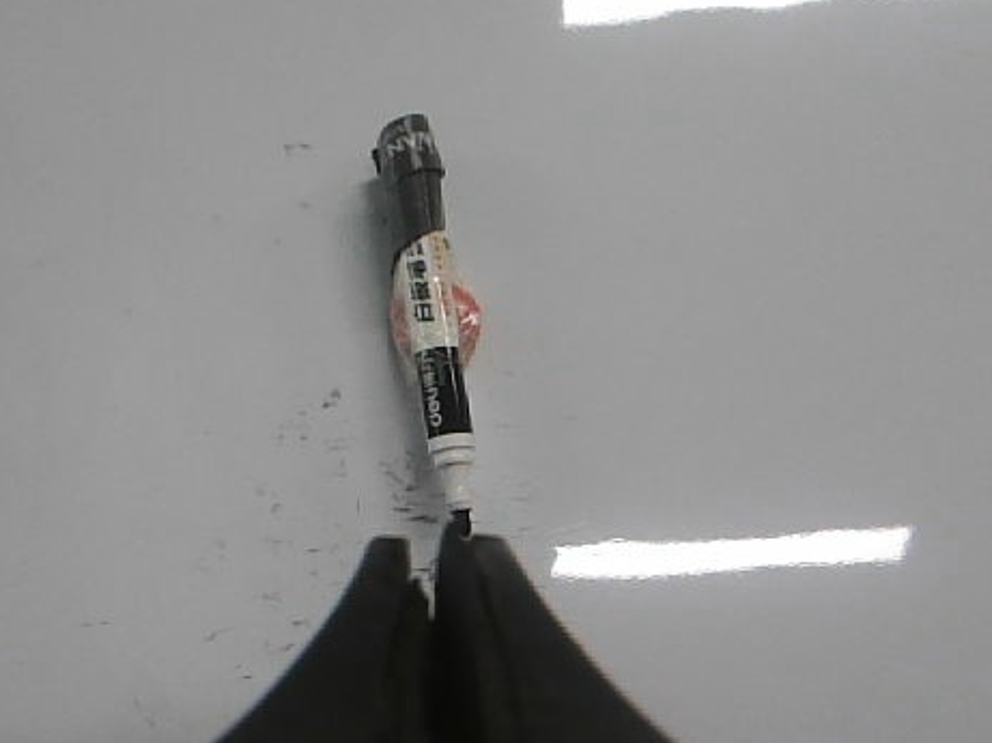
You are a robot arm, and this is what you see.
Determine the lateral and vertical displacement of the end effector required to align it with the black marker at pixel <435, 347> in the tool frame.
Right: 0.1 cm / down: 3.5 cm.

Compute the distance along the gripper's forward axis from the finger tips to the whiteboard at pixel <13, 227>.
27.0 cm.

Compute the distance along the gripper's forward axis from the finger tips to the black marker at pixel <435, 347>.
21.4 cm.

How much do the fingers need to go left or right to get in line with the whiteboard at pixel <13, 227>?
Left: 14.5 cm.

